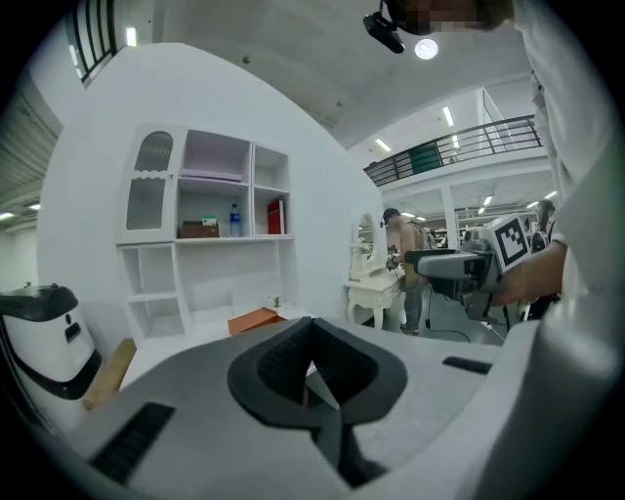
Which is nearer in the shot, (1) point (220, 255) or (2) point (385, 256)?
(1) point (220, 255)

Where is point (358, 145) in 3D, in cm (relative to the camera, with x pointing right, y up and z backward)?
(173.4, 370.9, -455.6)

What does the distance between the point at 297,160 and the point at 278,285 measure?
1.189 metres

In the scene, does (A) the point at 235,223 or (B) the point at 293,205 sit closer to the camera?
(A) the point at 235,223

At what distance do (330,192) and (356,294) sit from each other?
1.163 meters

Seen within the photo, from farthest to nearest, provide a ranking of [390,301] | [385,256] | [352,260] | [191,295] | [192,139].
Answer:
[385,256], [352,260], [390,301], [191,295], [192,139]

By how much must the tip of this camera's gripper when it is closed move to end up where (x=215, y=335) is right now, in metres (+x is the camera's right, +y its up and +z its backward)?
(-0.532, -0.432, -0.542)

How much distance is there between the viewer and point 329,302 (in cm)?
147.2

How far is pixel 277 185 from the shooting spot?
113.2 cm

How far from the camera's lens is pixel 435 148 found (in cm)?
303.5

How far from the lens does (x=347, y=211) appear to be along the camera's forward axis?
5.763 ft

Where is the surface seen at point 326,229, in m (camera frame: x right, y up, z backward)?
(0.162, 0.190, -1.504)

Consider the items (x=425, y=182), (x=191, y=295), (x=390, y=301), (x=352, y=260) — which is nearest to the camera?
(x=191, y=295)

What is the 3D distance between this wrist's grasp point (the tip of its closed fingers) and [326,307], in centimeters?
145.1

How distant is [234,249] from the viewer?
1.001 m

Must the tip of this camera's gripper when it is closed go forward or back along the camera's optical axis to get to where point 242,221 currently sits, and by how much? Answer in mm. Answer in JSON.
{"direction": "forward", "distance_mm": 793}

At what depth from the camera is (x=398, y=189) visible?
4.013 meters

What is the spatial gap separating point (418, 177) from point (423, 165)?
1.530 feet

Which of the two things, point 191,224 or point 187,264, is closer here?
point 191,224

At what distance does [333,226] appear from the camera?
1.574 metres

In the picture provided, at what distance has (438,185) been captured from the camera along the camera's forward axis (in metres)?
3.023

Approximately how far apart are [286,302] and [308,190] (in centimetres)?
104.1

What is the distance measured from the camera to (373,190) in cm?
231.5

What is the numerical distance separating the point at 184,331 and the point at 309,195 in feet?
4.564

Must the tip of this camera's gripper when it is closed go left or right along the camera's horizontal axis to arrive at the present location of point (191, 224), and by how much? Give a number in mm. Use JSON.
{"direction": "left", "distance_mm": 660}

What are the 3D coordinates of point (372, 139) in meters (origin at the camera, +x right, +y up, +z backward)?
(2.141, 3.768, -4.215)

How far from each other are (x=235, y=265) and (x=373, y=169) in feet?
17.986
